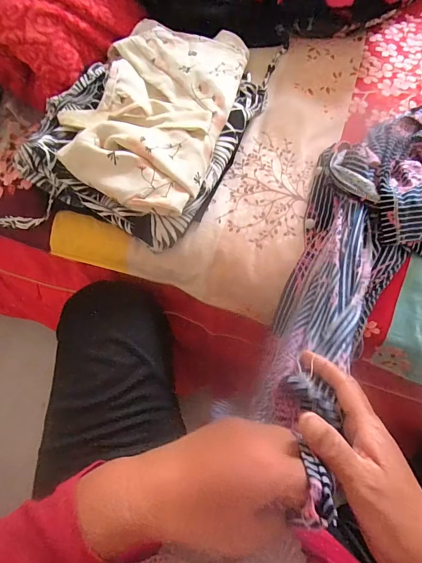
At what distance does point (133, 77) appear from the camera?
475mm

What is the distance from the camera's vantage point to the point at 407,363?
1.404 feet

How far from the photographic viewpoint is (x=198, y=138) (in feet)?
1.432

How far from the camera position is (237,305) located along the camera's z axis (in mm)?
455

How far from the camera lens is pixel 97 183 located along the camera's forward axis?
15.82 inches

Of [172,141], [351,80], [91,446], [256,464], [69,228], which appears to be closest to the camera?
[256,464]

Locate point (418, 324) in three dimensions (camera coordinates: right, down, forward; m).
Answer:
(0.239, 0.049, 0.407)

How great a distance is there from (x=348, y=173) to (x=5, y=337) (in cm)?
97.6

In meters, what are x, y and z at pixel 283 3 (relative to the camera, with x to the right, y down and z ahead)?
(0.115, -0.444, 0.562)

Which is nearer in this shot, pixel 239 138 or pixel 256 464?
pixel 256 464

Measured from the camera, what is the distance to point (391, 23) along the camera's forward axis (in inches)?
23.45

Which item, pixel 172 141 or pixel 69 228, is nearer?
pixel 172 141

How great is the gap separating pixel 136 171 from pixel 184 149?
0.068 m

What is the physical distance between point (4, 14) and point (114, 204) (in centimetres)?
26.4

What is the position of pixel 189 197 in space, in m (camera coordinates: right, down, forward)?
(-0.025, -0.100, 0.418)

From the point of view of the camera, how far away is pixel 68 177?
0.424m

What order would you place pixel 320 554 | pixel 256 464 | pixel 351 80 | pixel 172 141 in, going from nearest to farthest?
pixel 256 464 → pixel 320 554 → pixel 172 141 → pixel 351 80

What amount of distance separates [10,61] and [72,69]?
8.7 cm

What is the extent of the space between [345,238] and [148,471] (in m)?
0.300

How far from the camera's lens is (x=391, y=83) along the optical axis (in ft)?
1.764

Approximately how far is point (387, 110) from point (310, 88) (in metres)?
0.118

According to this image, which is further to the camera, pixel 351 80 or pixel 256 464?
pixel 351 80

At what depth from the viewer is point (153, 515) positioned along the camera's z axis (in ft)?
0.705
